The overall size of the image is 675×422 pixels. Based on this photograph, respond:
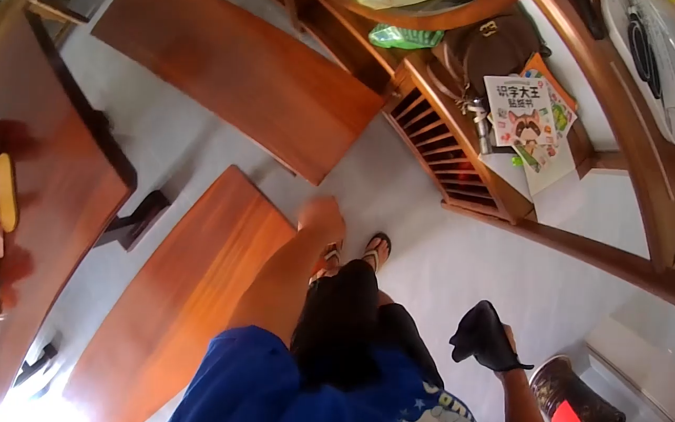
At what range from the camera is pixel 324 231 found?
57.2 centimetres

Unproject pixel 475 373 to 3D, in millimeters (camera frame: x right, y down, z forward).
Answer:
(728, 805, 1398)

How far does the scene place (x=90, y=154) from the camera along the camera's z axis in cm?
53.5

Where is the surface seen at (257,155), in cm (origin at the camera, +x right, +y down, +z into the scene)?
(-33.2, -24.1, 132.8)

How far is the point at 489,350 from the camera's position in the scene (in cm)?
51.4

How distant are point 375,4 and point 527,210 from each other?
1.931 feet

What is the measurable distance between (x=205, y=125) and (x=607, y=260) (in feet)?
4.635

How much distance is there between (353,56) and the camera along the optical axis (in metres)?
1.098

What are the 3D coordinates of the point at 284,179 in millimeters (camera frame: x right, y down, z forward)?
(-218, -132, 1340)

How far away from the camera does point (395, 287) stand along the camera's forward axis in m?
1.350

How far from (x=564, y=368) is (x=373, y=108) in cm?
167.8

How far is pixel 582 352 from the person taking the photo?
1417mm

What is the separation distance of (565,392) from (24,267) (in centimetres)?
236.3

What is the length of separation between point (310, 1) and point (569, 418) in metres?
2.175

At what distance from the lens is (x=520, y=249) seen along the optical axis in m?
1.319

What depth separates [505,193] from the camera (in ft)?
2.319

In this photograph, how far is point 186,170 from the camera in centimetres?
126.4
